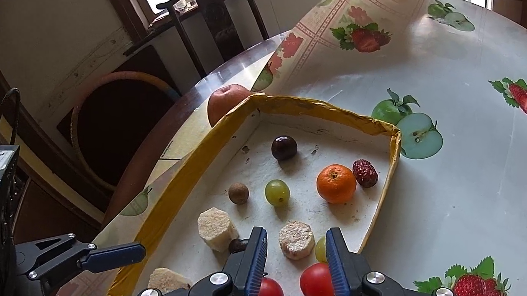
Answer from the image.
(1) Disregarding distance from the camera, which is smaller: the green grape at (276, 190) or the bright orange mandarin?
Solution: The green grape.
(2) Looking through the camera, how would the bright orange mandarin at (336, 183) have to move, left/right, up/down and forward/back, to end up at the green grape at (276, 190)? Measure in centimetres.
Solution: Left: 5.3 cm / down: 0.7 cm / forward: 2.1 cm.
